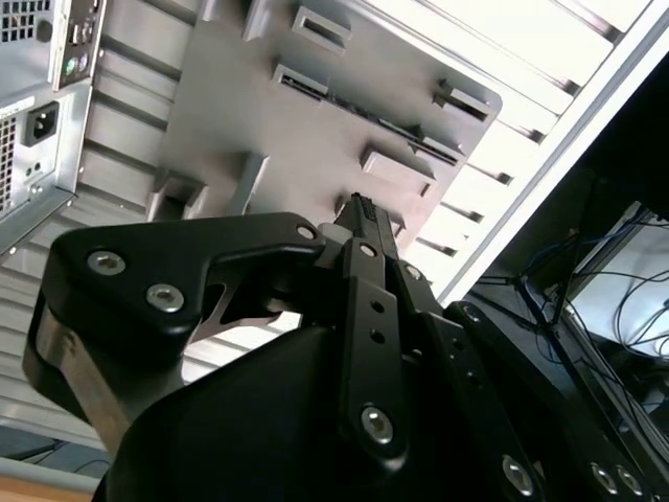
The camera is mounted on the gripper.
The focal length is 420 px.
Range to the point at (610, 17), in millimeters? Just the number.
276
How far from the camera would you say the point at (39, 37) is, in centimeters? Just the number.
21.0
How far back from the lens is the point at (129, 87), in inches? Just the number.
11.7
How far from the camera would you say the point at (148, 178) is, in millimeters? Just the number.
337
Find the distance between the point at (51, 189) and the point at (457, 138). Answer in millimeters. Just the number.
317
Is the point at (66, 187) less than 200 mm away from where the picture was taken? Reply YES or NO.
NO.
